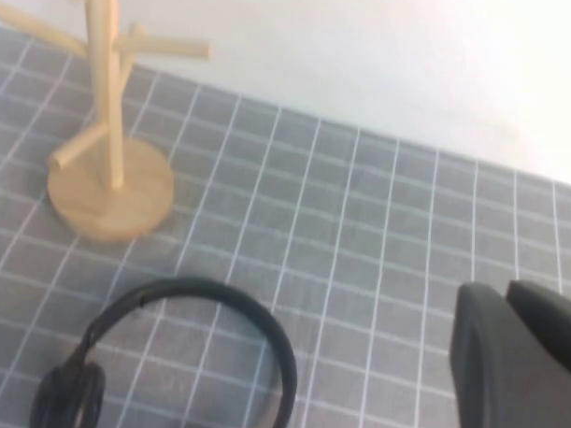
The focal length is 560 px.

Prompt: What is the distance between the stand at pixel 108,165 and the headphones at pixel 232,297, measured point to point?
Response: 16.5 centimeters.

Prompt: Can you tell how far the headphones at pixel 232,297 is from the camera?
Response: 51.4 centimeters.

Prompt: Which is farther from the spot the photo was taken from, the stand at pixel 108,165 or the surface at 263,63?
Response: The surface at 263,63.

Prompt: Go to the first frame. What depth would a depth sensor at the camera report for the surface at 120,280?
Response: 51.5 centimeters.

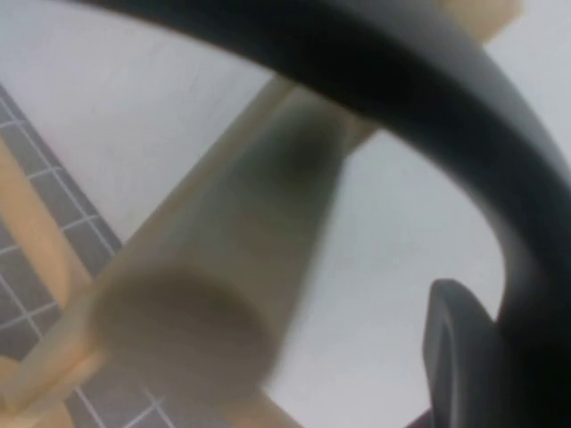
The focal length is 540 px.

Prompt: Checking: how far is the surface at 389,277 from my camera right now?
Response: 35.7 centimeters.

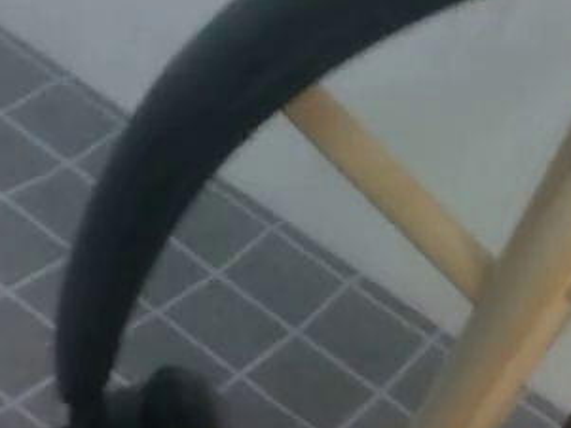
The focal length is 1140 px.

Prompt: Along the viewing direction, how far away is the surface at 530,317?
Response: 27.2 centimeters.

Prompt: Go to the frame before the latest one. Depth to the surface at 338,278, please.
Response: 37.3 centimeters.

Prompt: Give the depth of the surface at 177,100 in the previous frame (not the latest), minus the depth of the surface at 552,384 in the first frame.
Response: 32.1 centimeters.

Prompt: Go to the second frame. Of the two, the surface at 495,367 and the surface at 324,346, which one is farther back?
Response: The surface at 324,346.

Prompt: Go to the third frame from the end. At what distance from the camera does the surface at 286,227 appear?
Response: 58.1 centimeters.

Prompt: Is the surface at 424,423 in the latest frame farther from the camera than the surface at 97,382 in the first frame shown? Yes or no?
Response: No.

